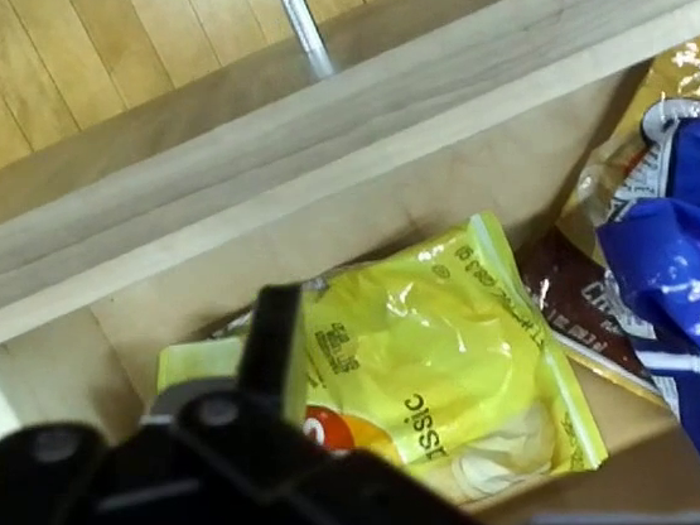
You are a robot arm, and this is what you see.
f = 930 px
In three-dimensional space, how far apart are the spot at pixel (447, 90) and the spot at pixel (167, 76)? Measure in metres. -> About 0.808m apart.
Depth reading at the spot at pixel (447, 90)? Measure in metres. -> The camera is 0.232m from the spot at pixel (447, 90).
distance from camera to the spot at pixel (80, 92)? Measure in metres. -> It's 0.999m away.
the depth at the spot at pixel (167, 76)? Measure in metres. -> Maybe 0.993m.
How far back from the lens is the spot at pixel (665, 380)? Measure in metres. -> It's roughly 0.312m from the lens.
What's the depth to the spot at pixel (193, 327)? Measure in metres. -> Looks like 0.362m.
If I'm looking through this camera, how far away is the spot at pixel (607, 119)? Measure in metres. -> 0.341m, roughly.
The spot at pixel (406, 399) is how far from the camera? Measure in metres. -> That's 0.326m.
